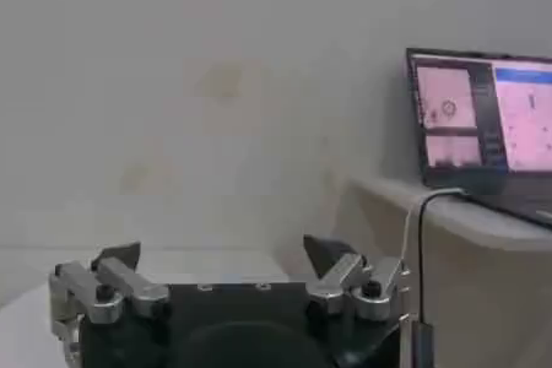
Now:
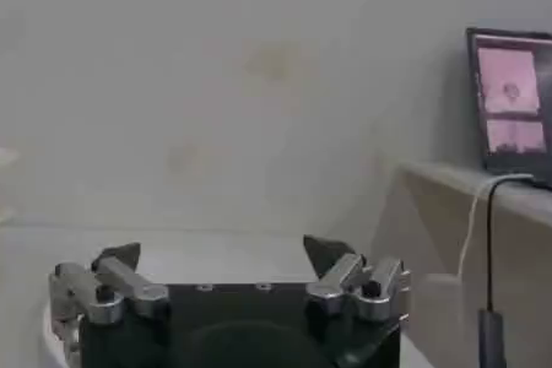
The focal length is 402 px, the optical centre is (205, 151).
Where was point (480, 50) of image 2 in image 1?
[419, 69]
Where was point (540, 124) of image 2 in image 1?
[475, 139]
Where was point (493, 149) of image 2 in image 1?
[432, 163]
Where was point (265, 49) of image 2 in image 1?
[214, 71]
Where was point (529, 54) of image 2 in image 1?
[464, 72]
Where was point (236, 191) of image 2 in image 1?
[190, 209]
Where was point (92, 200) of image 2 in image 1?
[47, 221]
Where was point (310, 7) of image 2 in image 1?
[257, 30]
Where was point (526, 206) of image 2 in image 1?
[450, 221]
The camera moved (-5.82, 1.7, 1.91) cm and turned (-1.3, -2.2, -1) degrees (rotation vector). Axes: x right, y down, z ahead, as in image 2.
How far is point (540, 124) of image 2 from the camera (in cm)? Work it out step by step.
Same point in image 1: (475, 139)
Lens distortion: too large to triangulate
Estimated depth ≈ 68.9 cm
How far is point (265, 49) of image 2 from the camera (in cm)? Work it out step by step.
Same point in image 1: (214, 71)
Lens distortion: small
Corrected for the turn = (214, 71) rotated by (1.3, 2.2, 1) degrees = (231, 62)
Shift in x = 231 - 265 = -34 px
Pixels from centre = 231 - 205 = 26 px
Depth = (focal length * move right - pixels from centre * move ahead) / shift = (402 * (-5.82) - 26 * 1.91) / (-34) = (-2339.64 - 49.66) / (-34) = -2389.3 / (-34) = 70.3 cm
